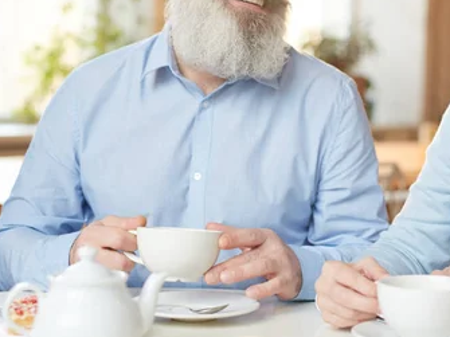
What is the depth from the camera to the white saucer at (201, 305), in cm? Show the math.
Opposite edges: (157, 305), (259, 305)
Actual size parallel to the image plane ≈ 15.2 cm
Size in pixels = 259 − 157 = 102 px
Focal length ≈ 1050 px
Distance = focal length × actual size / size in pixels = 1050 × 15.2 / 102 = 156.5 cm
